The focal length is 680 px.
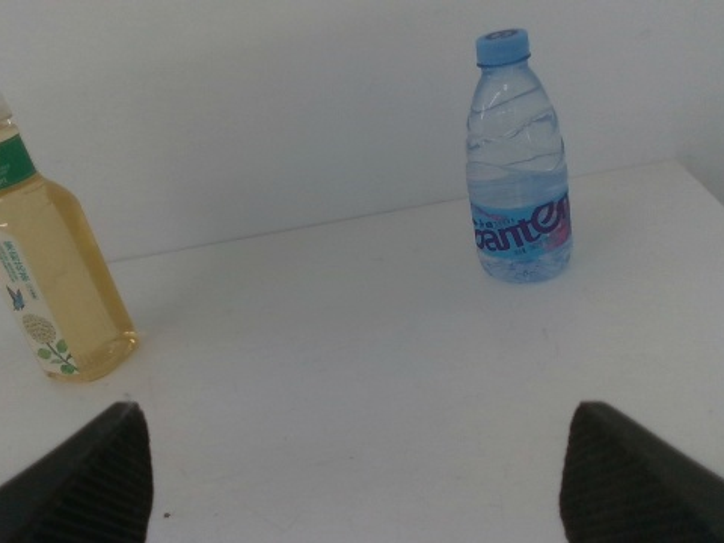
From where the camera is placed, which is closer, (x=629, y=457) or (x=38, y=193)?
(x=629, y=457)

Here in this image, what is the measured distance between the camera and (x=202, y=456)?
38.1 cm

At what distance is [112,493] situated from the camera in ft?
0.322

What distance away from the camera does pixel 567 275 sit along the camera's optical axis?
18.73 inches

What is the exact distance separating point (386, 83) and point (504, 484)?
14.21 inches

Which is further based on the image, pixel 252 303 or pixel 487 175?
pixel 252 303

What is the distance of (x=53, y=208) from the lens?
1.428ft

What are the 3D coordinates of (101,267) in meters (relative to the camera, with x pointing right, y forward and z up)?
(-0.185, 0.473, 0.003)

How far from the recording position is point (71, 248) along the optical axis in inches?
17.55

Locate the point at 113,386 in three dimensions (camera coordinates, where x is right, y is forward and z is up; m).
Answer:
(-0.173, 0.464, -0.080)

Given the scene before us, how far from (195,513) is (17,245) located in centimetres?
21.1

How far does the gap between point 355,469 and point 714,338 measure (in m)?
0.209

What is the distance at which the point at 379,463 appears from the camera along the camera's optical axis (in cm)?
34.9

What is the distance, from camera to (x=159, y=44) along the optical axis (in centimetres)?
55.9

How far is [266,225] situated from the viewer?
2.101 ft

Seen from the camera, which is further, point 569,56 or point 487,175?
point 569,56

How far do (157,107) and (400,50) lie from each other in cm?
21.4
